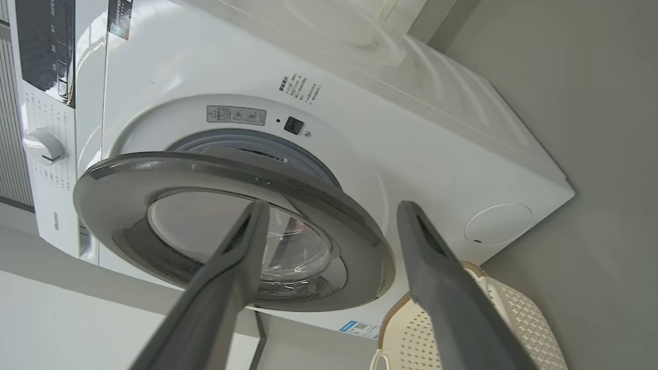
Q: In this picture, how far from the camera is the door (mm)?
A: around 406mm
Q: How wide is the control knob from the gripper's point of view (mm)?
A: around 49mm
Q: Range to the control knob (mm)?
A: around 461mm
